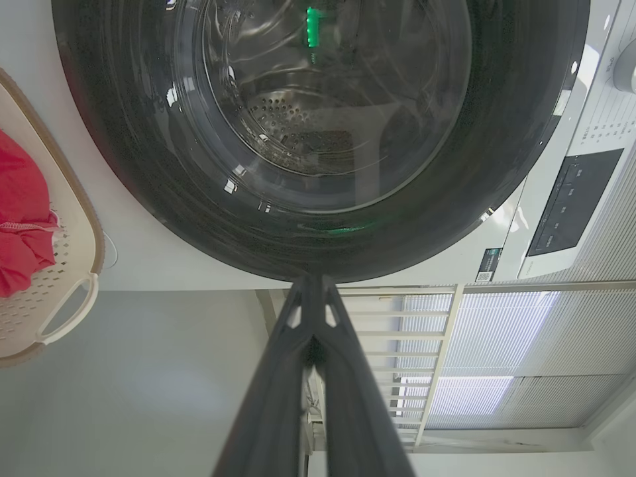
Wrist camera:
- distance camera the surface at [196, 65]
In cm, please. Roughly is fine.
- 34 centimeters
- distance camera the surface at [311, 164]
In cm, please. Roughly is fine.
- 42 centimeters
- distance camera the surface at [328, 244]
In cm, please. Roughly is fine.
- 44 centimeters
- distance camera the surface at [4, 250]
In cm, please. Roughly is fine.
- 30 centimeters
